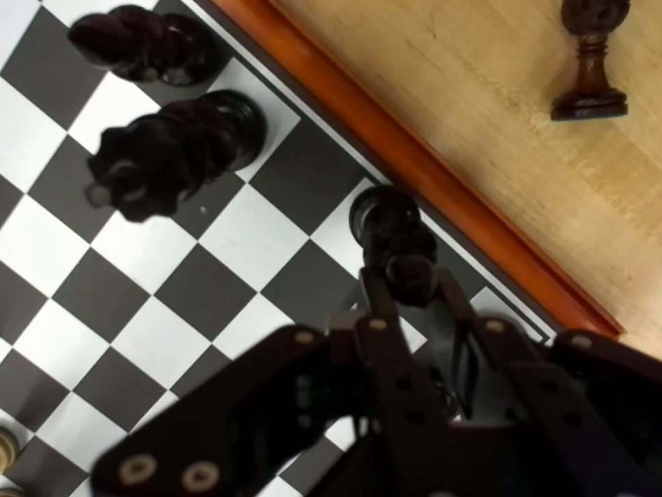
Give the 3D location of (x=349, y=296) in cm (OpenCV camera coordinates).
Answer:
(0.9, 2.4, 25.4)

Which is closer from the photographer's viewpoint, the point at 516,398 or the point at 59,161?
the point at 516,398

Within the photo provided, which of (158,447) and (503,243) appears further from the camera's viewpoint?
(503,243)

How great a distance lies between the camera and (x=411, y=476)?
2.81 inches

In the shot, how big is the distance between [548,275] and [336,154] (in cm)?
11.9

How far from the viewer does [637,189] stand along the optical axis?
0.826 feet

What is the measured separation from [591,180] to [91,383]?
28.3cm

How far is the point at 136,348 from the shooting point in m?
0.269

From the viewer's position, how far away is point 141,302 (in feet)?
0.855

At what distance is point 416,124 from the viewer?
0.246 m

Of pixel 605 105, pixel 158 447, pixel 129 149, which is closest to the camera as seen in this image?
pixel 158 447

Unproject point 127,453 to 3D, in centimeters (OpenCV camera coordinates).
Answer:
(-3.4, 3.4, 8.2)

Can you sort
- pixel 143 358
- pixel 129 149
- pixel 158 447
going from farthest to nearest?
1. pixel 143 358
2. pixel 129 149
3. pixel 158 447

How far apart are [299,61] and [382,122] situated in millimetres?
46

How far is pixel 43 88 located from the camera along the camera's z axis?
23.1cm

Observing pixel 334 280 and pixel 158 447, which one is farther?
pixel 334 280

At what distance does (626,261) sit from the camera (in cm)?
26.3

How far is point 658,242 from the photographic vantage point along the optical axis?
259mm

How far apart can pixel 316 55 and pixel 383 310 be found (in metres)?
0.136

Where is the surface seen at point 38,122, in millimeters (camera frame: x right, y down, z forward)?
(-138, -60, 236)

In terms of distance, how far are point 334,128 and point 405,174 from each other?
0.128 ft

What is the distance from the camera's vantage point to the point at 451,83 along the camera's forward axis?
24.0 cm
